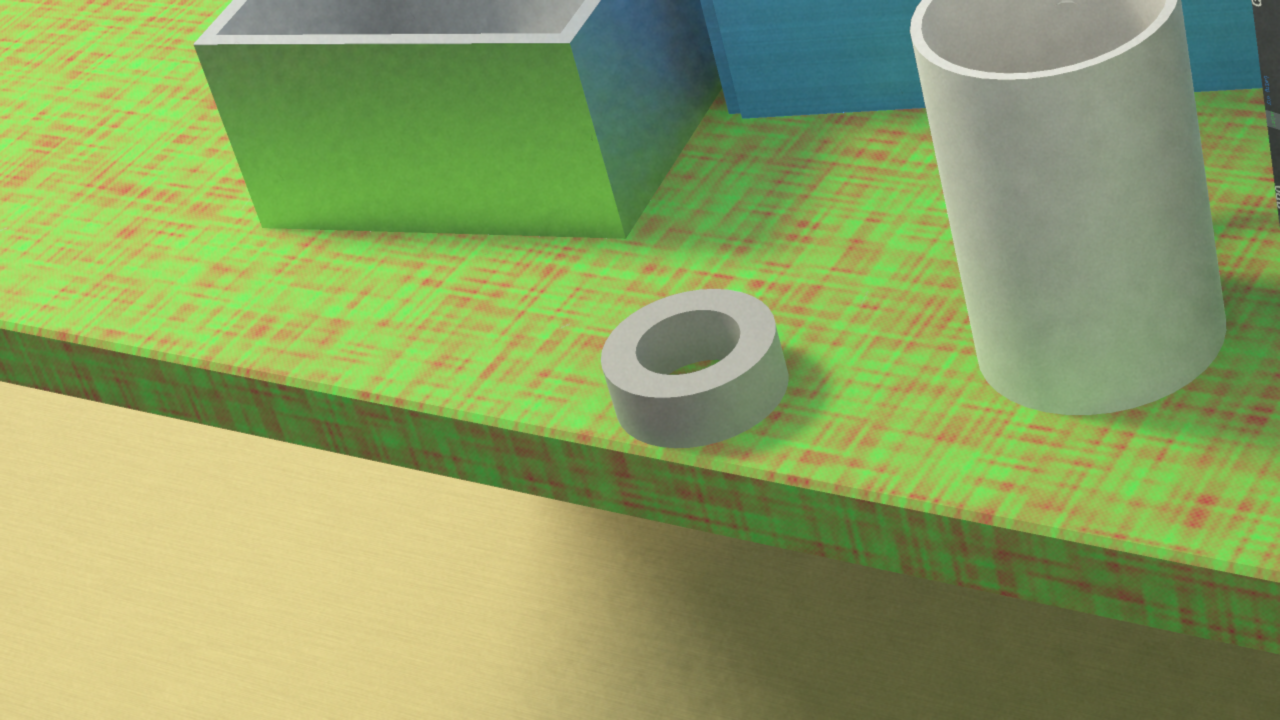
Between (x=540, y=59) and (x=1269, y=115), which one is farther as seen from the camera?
(x=540, y=59)

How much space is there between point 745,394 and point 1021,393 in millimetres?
80

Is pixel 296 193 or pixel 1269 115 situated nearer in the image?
pixel 1269 115

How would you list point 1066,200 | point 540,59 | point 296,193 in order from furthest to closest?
point 296,193 → point 540,59 → point 1066,200

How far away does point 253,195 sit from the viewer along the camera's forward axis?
97.4cm

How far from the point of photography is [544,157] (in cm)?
91.3

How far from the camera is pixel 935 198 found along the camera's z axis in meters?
0.898

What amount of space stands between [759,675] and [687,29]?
885 mm

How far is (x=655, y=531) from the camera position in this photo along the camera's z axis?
1.925 metres

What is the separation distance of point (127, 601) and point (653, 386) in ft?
4.109

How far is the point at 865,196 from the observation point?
0.908 m

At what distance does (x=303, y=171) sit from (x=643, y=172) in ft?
0.392

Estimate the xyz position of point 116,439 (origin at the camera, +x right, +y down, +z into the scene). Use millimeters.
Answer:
(-407, 62, 2174)

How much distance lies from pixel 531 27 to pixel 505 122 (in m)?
0.120

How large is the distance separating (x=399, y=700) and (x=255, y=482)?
0.302 meters

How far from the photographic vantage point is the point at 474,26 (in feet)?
3.382

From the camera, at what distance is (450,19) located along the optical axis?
3.389 ft

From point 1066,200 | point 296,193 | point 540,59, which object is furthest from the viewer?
point 296,193

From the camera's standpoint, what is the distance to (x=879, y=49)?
0.934 m

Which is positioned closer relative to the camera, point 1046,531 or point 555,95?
point 1046,531

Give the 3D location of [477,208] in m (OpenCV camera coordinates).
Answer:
(-0.054, -0.051, 0.938)

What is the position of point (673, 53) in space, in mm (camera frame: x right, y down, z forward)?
(11, -104, 948)

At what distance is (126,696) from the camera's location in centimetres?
191.6
